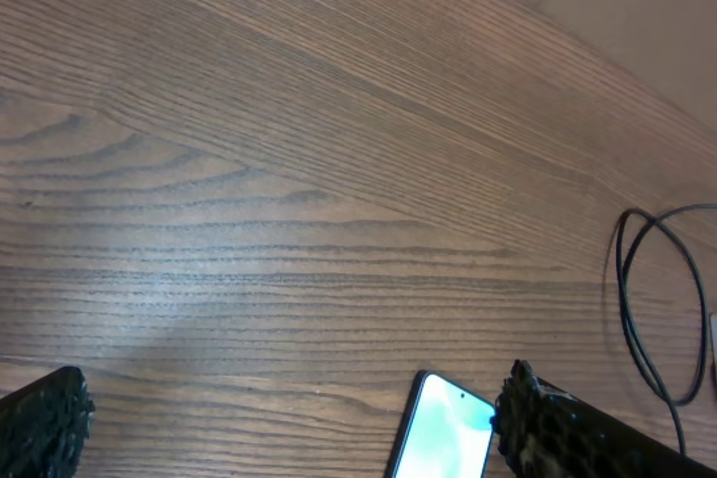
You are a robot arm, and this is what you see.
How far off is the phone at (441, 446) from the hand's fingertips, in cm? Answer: Approximately 23.5cm
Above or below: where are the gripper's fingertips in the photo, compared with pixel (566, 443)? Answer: Above
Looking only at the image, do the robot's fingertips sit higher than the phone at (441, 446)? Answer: Yes
